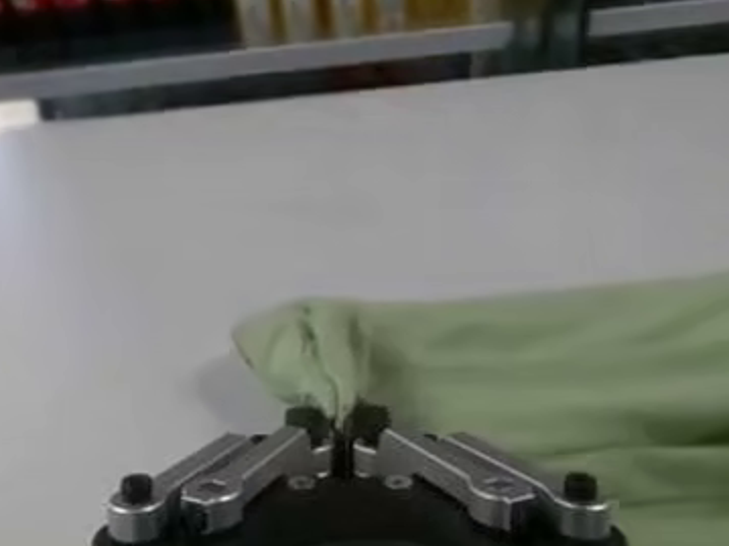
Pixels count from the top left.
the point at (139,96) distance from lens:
127.8 centimetres
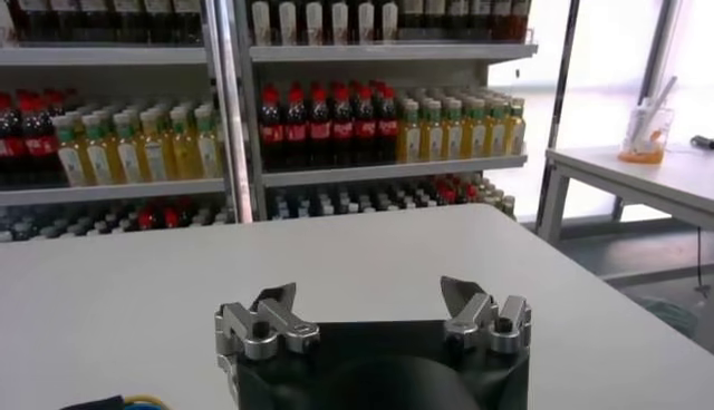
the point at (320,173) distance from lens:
112.3 centimetres
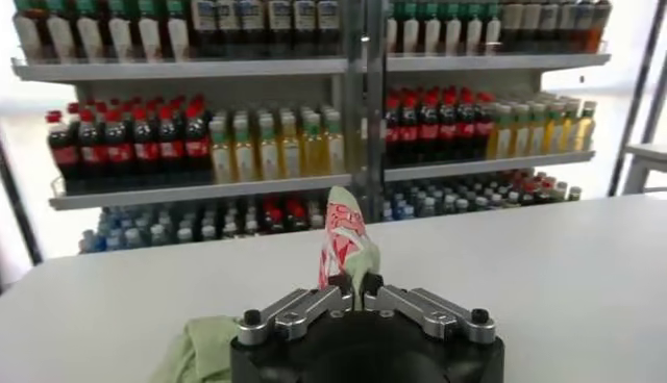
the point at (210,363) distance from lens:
32.2 centimetres
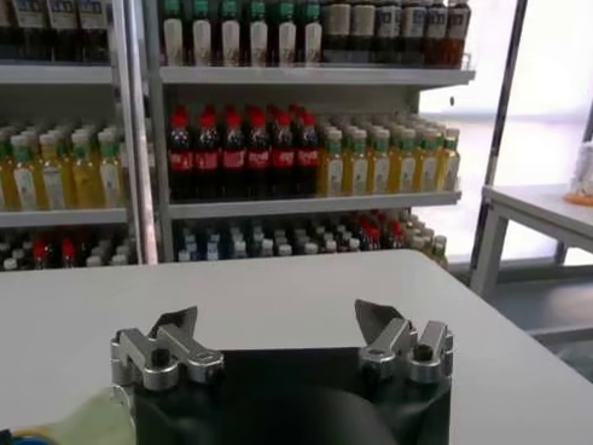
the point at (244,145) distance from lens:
110.8 centimetres
